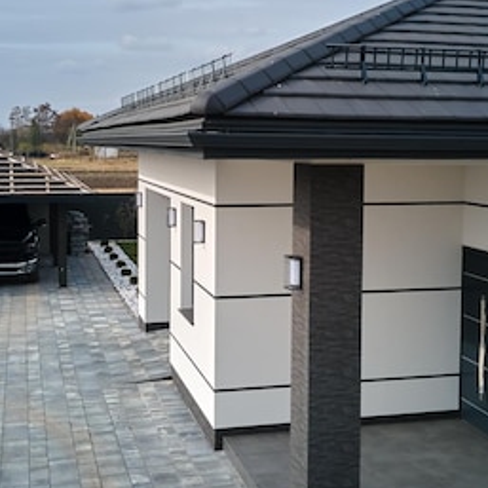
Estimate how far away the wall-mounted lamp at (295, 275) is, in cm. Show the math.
Edge pixels: (293, 255), (293, 291)
Physical span ≈ 25.9 cm
Apparent span = 291 - 255 = 36 px
Focal length ≈ 890 px
Distance from the camera = focal length · physical span / apparent span = 890 · 25.9 / 36 = 640.3 cm
